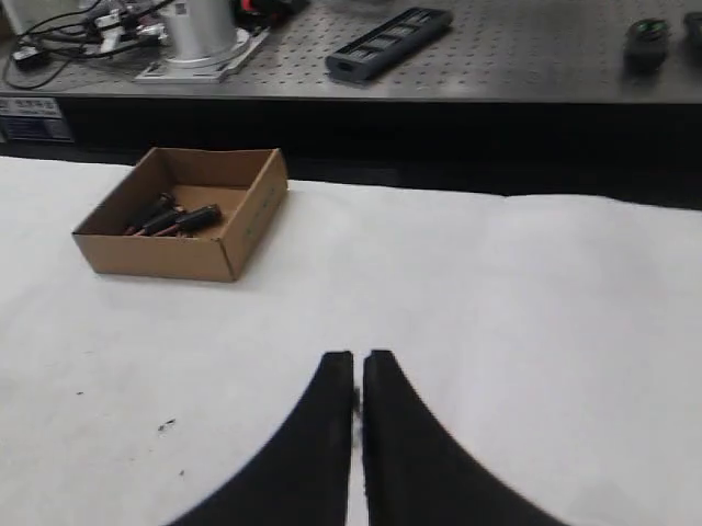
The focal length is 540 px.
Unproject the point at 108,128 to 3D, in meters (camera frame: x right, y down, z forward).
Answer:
(-0.352, -0.157, 0.760)

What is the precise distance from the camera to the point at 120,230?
1.748 ft

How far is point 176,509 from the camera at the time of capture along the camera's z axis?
0.327 m

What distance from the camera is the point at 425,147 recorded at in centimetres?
63.5

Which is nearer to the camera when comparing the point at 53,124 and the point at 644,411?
the point at 644,411

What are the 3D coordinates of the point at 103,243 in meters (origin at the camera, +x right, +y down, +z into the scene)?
(-0.223, 0.003, 0.474)

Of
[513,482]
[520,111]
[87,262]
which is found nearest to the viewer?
[513,482]

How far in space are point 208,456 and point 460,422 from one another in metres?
0.164

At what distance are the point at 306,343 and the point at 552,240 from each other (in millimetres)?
224

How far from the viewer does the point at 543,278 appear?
0.427 metres

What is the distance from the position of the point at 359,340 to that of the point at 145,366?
163 mm

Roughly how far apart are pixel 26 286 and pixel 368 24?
563 millimetres

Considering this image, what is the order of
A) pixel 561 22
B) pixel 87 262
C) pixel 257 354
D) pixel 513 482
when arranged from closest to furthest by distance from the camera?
pixel 513 482 → pixel 257 354 → pixel 87 262 → pixel 561 22

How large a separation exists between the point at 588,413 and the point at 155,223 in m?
0.411

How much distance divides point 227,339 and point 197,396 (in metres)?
0.050

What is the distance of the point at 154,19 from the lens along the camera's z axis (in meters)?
0.797

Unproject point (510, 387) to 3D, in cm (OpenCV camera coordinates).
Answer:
(10.2, 9.8, 36.2)

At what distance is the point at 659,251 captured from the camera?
43.4cm

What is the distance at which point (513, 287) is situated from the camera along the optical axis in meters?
0.424

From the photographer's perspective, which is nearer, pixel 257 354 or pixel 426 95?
pixel 257 354

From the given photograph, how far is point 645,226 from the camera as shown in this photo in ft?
1.497

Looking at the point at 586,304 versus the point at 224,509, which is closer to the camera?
the point at 224,509

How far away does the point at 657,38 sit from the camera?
589 millimetres
